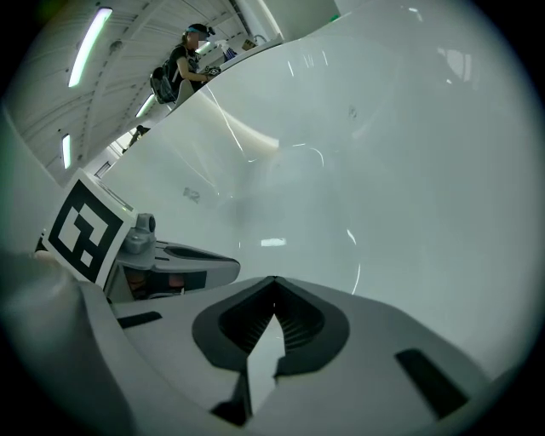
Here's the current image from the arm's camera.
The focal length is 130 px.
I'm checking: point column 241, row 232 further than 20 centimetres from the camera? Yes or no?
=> yes
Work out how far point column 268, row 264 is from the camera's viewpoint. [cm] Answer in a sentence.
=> From where the picture was taken, point column 268, row 264 is about 34.6 centimetres away.
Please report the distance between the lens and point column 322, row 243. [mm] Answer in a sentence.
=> From the viewpoint of this photo, point column 322, row 243 is 301 millimetres away.
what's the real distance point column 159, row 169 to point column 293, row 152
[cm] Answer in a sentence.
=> The vector from point column 159, row 169 to point column 293, row 152 has a length of 56.0 centimetres.
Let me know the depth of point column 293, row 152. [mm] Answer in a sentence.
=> Point column 293, row 152 lies at roughly 597 millimetres from the camera.
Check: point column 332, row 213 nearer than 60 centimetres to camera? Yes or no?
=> yes
